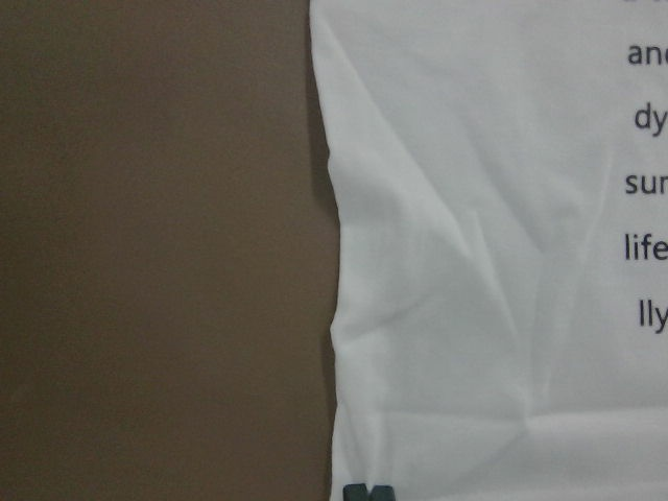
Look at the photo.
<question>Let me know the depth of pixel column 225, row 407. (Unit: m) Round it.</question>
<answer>Close to 0.16 m.</answer>
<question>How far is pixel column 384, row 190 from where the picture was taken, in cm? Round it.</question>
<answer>That's 16 cm.</answer>
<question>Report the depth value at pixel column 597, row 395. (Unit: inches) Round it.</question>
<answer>Maybe 7 in.</answer>
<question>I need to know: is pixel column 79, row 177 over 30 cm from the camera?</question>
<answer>No</answer>
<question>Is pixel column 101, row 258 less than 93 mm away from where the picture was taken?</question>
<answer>No</answer>
